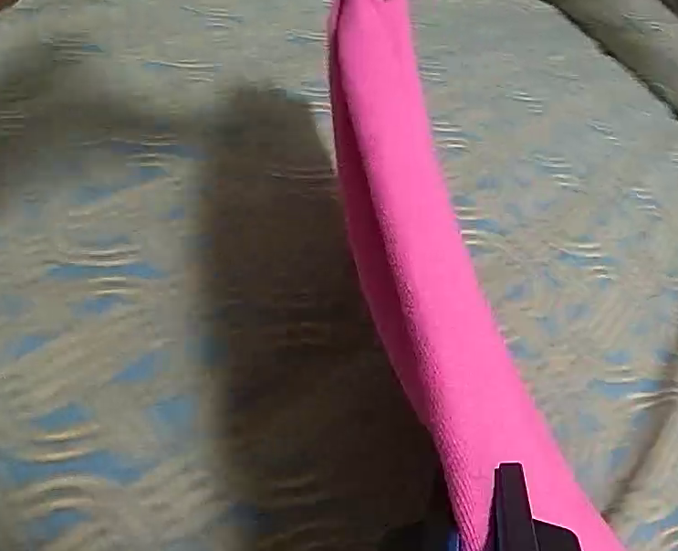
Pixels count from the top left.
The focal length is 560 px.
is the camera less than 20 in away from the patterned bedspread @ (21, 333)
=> yes
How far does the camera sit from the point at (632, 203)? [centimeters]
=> 40.6 cm
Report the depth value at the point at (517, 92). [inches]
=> 18.3 in
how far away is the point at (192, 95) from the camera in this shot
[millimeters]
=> 347 mm
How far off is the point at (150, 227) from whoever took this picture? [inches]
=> 10.8 in
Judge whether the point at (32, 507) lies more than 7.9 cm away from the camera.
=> yes
